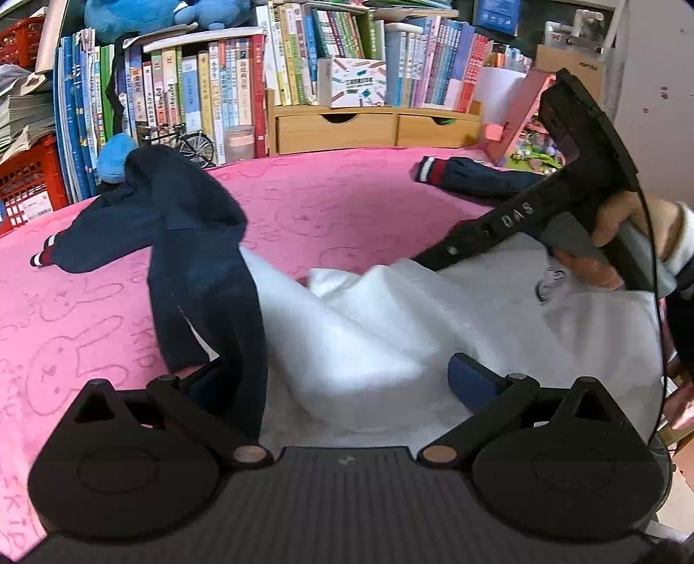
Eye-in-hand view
pixel (606,404) camera range (cm):
6.4
pixel (210,37) camera depth (cm):
36.8
nearest to cam (pixel (486,37)|pixel (425,233)):
pixel (425,233)
range pixel (486,37) to pixel (606,404) (cm):
82.7
less depth (pixel (201,30) vs pixel (534,39)):
pixel (201,30)
